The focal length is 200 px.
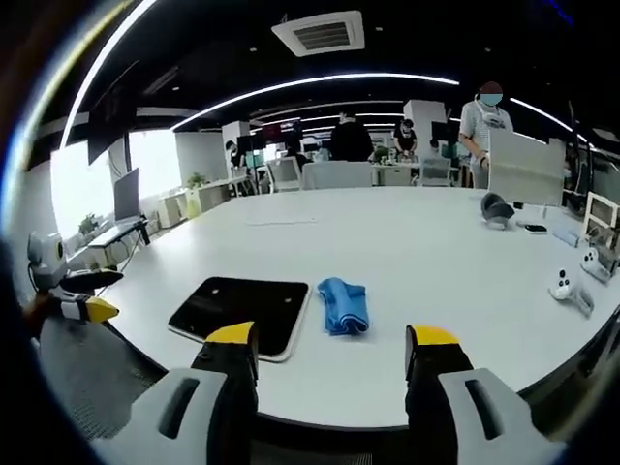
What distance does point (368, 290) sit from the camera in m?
0.318

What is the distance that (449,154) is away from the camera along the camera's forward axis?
3.270 metres

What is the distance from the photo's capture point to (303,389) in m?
0.169

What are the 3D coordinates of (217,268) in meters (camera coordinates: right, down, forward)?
(-0.246, 0.080, 0.433)

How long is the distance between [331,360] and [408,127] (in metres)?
4.250

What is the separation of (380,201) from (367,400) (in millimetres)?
798

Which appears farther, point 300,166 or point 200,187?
point 200,187

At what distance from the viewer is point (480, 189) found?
1072mm

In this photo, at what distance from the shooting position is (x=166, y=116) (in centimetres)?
345.9

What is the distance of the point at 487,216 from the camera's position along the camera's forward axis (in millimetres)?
506

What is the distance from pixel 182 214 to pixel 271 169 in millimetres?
3125

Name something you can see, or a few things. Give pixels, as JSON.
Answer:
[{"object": "ceiling air vent", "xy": [320, 33]}]

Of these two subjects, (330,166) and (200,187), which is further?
(200,187)

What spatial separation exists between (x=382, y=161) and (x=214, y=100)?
14.386 ft

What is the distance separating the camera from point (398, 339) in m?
0.217

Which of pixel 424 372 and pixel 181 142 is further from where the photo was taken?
pixel 181 142

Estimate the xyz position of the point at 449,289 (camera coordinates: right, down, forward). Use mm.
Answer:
(210, 90, 282)

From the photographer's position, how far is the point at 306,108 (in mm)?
5433
